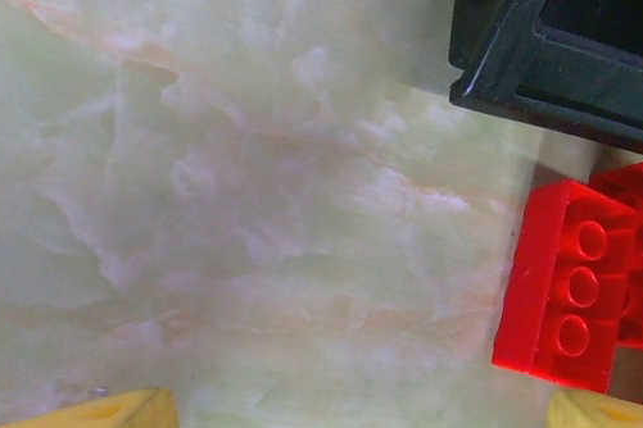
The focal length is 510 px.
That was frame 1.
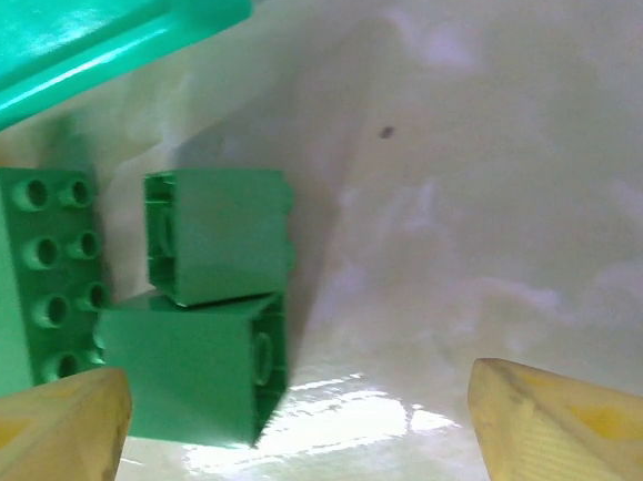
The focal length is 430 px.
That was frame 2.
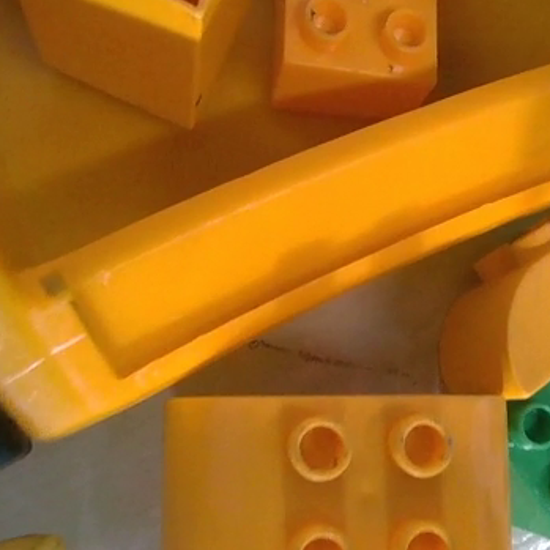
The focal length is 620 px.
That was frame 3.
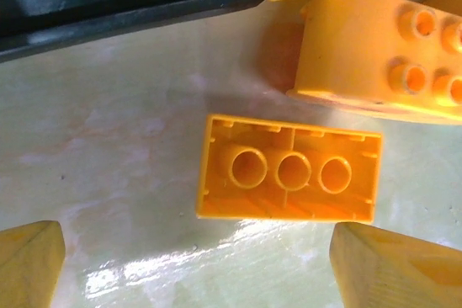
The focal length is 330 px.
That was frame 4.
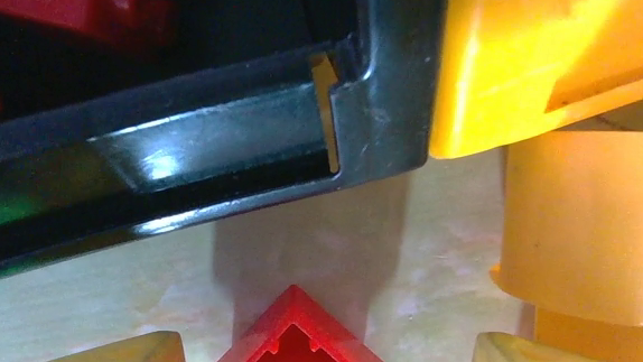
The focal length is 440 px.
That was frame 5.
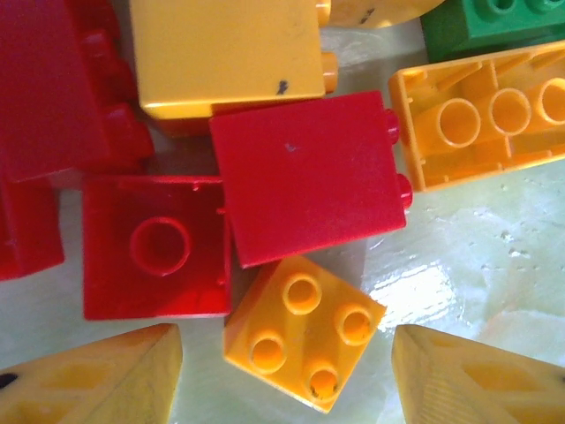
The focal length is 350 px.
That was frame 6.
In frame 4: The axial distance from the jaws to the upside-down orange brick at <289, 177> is 0.8 in.
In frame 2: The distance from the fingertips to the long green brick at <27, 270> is 3.1 in.
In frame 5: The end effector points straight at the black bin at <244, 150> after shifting 0.5 in left and 1.8 in up.
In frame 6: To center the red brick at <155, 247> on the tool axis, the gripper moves 1.2 in left and 1.0 in up.
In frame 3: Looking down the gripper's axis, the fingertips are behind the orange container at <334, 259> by 1.0 in.
